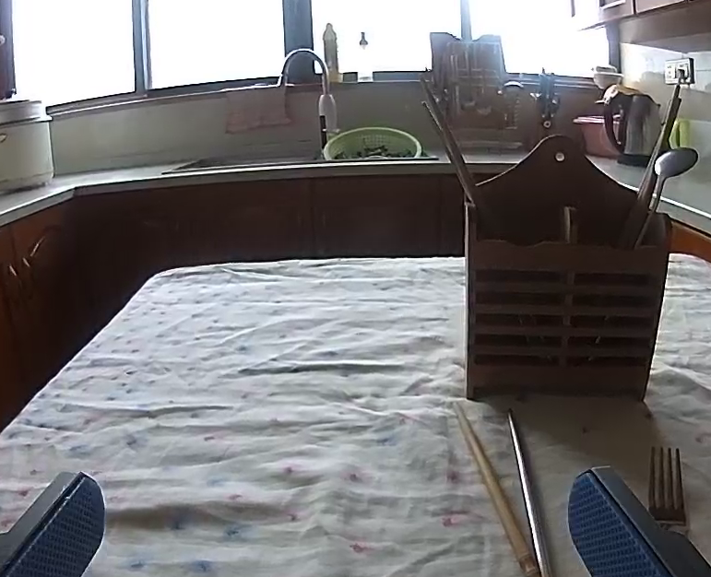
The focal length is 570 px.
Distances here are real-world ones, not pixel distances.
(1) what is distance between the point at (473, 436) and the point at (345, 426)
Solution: 8.5 centimetres.
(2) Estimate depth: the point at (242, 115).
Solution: 199.3 centimetres.
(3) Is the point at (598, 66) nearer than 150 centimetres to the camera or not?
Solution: No.
